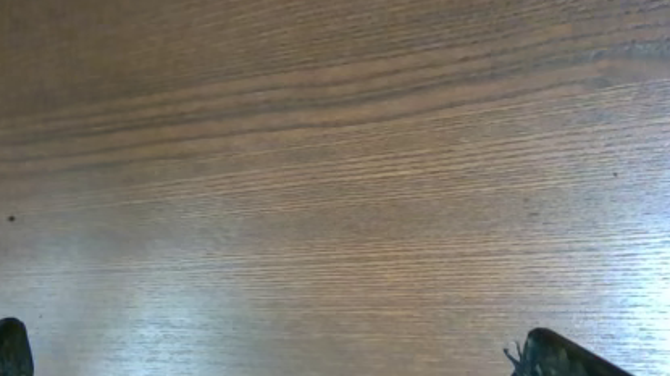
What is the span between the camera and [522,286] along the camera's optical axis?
0.260 meters

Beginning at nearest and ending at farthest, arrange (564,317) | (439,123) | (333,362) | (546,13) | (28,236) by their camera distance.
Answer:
1. (546,13)
2. (439,123)
3. (564,317)
4. (333,362)
5. (28,236)

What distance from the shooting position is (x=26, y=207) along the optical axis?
1.047 ft

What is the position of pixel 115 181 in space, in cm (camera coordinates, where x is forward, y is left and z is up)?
(29.5, 12.8, 0.4)

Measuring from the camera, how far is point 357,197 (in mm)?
263

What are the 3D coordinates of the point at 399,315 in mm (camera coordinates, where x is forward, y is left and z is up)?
(282, -33, -66)

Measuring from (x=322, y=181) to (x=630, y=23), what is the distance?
0.475 feet

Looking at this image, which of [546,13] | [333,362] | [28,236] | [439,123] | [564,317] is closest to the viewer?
[546,13]

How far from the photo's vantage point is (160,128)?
0.901 ft

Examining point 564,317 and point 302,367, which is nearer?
point 564,317

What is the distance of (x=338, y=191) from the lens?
0.264 m

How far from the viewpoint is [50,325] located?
353 millimetres

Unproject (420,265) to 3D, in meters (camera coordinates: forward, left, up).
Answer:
(0.268, -0.041, -0.038)

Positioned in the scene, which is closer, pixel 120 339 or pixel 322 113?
pixel 322 113

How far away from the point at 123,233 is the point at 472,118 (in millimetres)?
209

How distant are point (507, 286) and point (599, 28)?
0.122 m

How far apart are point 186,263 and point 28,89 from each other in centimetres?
13.8

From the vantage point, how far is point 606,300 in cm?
25.3

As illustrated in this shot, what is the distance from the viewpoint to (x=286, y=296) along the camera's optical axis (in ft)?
0.968

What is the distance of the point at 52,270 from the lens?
33.4 centimetres

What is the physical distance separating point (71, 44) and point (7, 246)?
0.158 meters

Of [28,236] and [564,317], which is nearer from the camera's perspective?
[564,317]

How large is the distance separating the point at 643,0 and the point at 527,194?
0.289 ft
